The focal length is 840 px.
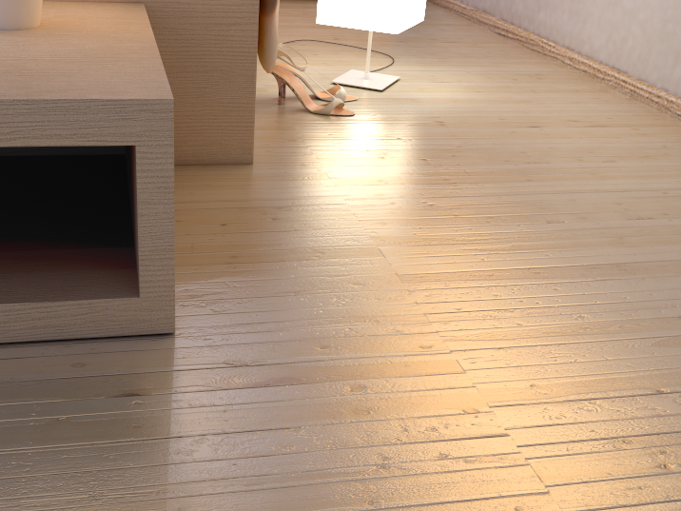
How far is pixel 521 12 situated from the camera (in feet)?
10.1

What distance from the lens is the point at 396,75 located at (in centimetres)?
247

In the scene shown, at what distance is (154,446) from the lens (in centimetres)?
86

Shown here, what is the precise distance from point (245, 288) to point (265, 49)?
0.66 meters

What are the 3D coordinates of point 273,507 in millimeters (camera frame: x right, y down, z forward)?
(-64, 239, 796)

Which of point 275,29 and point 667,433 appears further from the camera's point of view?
point 275,29

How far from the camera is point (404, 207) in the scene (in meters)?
1.52

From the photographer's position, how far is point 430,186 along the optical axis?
64.3 inches

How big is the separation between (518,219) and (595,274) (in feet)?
0.73

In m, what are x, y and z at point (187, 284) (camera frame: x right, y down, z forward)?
(-0.22, 0.04, 1.19)

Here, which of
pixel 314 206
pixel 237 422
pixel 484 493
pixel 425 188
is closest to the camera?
pixel 484 493

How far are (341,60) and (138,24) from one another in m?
1.35

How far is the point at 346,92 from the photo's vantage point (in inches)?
88.4

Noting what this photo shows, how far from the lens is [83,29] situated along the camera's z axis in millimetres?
1252

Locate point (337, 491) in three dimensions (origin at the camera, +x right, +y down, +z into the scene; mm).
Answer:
(-3, 231, 825)

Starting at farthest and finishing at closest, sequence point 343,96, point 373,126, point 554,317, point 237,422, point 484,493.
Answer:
point 343,96
point 373,126
point 554,317
point 237,422
point 484,493

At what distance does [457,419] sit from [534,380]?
5.5 inches

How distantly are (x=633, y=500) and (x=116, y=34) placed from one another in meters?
0.92

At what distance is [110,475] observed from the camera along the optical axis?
82cm

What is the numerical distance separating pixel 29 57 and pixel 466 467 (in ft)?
2.41

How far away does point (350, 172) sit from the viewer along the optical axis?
1.67 meters

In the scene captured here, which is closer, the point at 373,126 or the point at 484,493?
the point at 484,493

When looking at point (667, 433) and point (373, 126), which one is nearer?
point (667, 433)
